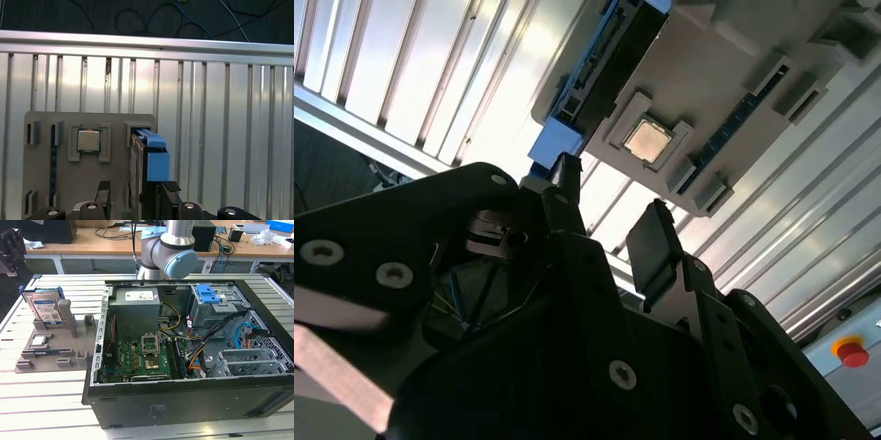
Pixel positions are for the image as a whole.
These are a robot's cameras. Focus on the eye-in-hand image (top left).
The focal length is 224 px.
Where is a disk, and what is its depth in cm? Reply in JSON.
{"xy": [152, 157], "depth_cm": 20.5}
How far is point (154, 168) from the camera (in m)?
0.205
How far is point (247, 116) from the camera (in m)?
0.374
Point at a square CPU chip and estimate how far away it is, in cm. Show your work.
Pixel: (89, 140)
Edge pixels: (77, 140), (99, 140)
Apparent size = 99 - 77 = 22 px
True size: about 3.4 cm
Depth = focal length * true size / apparent size = 224 * 3.4 / 22 = 34.6 cm
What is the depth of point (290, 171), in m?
0.373
